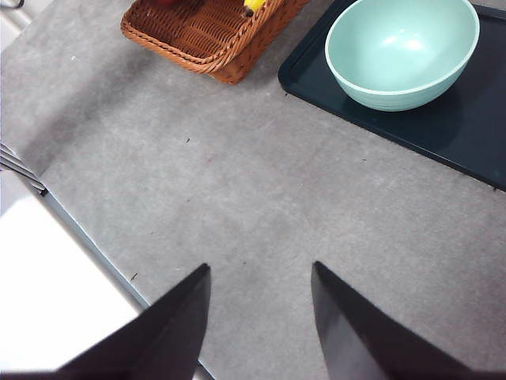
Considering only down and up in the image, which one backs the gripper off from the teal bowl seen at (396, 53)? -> down
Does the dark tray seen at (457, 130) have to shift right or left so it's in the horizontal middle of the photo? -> left
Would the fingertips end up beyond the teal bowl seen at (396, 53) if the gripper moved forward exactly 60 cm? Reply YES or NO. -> YES
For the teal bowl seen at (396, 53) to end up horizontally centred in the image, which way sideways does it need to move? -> left
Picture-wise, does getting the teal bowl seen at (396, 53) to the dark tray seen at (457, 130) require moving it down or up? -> down
